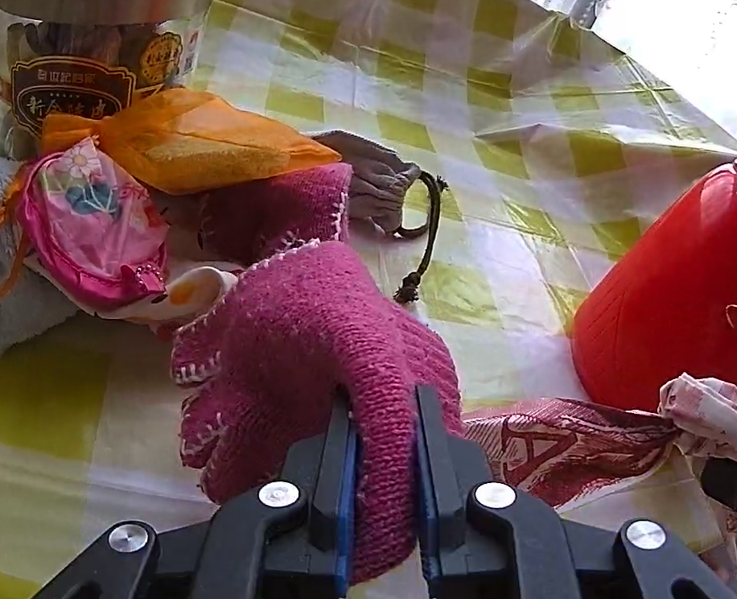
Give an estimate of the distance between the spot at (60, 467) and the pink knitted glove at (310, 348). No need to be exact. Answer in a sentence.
A straight line from the spot at (60, 467) to the pink knitted glove at (310, 348) would be 13 centimetres long.
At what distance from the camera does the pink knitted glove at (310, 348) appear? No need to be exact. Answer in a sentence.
The estimated depth of the pink knitted glove at (310, 348) from the camera is 12 centimetres.
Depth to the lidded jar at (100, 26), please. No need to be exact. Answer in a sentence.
The depth of the lidded jar at (100, 26) is 19 centimetres.
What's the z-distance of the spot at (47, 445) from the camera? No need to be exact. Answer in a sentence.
The camera sees the spot at (47, 445) at a depth of 17 centimetres.
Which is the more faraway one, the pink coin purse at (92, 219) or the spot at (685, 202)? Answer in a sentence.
When the pink coin purse at (92, 219) and the spot at (685, 202) are compared by camera distance, the farther is the spot at (685, 202).
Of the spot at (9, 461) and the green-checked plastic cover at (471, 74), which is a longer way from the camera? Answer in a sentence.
Depth comparison of the spot at (9, 461) and the green-checked plastic cover at (471, 74): the farther is the green-checked plastic cover at (471, 74).
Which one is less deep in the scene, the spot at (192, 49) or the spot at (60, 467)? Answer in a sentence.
Comparing how far the spot at (192, 49) and the spot at (60, 467) are from the camera, the nearer is the spot at (60, 467).
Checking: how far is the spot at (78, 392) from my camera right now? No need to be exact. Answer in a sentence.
The camera sees the spot at (78, 392) at a depth of 19 centimetres.
